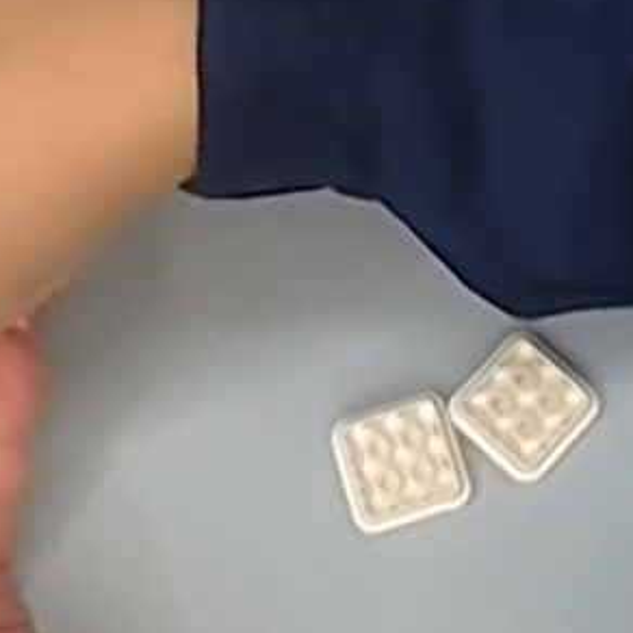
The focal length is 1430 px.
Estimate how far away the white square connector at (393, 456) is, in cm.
33.0
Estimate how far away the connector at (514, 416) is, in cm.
33.3
